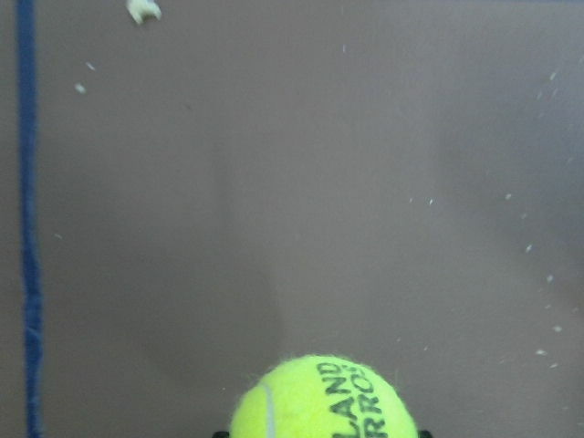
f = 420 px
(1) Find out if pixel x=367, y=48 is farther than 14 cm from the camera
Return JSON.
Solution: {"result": true}
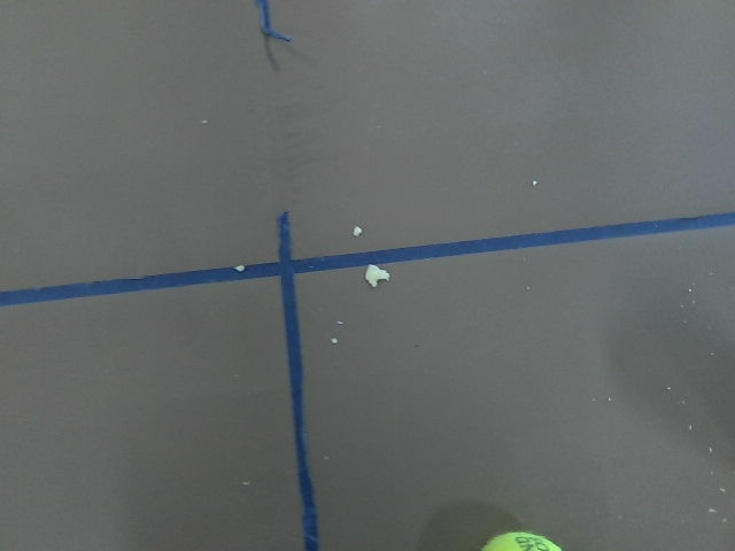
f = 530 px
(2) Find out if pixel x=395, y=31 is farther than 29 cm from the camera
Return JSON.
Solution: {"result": true}
